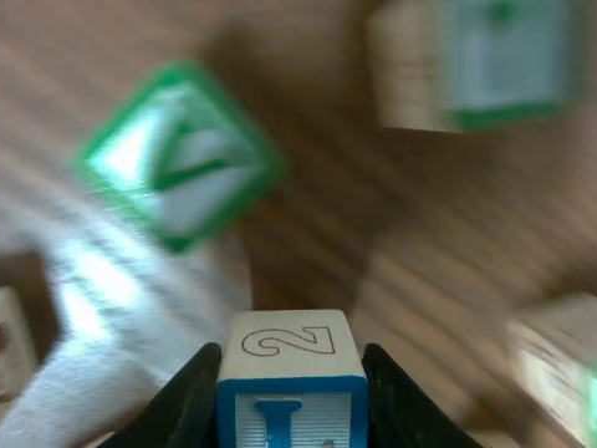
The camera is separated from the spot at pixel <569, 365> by 4.6 in.
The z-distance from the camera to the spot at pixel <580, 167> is 5.0 in.
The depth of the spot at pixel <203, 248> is 4.6 in.
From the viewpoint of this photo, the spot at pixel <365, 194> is 4.7 in away.
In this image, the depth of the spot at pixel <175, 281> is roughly 4.7 in.
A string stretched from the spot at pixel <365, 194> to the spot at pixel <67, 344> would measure 3.9 in.
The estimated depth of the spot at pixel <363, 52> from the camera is 4.3 in.
